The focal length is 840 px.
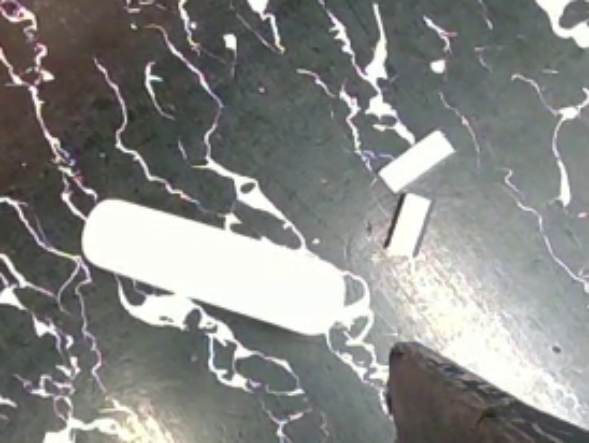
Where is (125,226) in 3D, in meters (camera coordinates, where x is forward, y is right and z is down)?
(0.325, -0.067, 0.002)

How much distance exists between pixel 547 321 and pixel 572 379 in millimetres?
26

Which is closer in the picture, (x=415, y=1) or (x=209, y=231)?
(x=209, y=231)

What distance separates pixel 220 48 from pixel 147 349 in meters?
0.137

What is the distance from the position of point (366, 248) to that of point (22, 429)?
0.555ft

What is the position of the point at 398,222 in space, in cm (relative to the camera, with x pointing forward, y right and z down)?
(36.8, 4.3, 0.1)

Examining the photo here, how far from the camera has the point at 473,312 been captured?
0.366 meters

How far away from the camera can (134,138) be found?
0.369 m

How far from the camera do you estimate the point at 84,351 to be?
0.357 metres

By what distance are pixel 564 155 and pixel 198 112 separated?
157 mm

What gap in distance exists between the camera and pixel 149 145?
369 mm

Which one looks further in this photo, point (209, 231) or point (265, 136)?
point (265, 136)

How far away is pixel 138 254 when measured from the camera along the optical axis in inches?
12.65

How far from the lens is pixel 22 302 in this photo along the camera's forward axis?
1.175 feet

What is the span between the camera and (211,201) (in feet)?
1.204

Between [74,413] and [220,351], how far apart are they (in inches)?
2.74

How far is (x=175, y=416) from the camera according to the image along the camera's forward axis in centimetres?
35.6

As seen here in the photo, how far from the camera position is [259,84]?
0.374m

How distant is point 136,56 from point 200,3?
0.038 meters

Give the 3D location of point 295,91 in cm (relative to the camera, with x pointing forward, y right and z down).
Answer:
(37.4, -0.1, -5.7)
